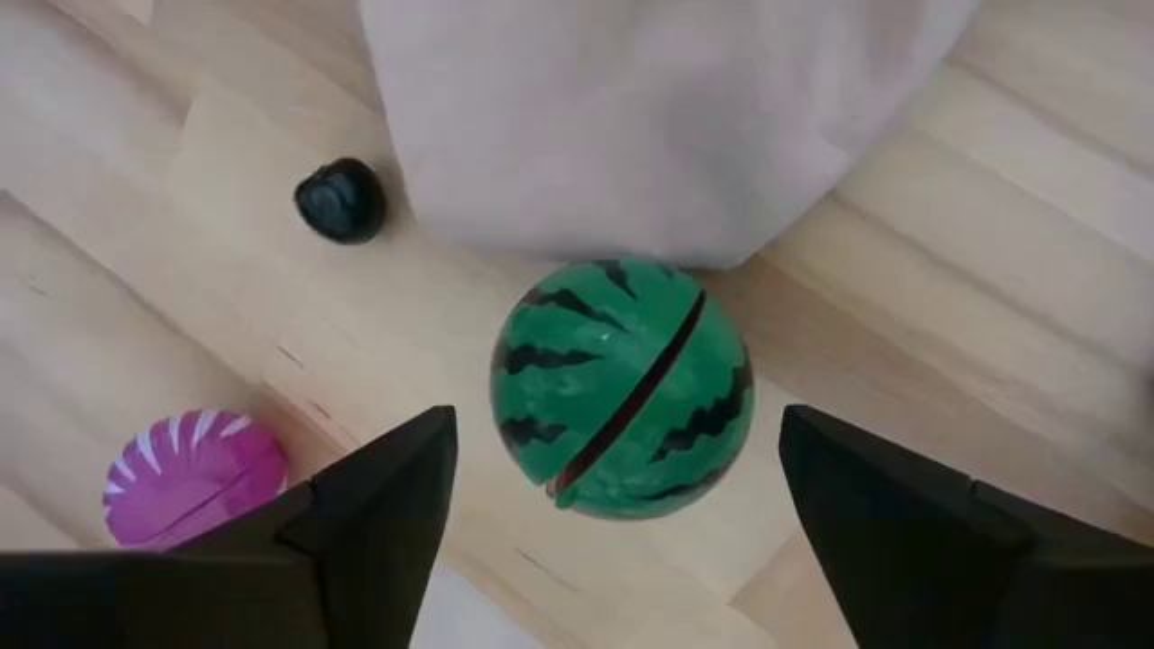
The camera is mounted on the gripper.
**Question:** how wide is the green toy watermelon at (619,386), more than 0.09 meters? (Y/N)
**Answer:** N

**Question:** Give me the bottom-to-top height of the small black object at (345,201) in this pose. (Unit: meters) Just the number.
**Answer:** 0.023

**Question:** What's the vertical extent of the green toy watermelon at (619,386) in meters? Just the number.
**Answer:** 0.062

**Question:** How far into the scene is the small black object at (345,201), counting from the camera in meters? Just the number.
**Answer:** 0.172

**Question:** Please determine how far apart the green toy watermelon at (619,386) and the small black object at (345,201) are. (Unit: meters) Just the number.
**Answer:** 0.104

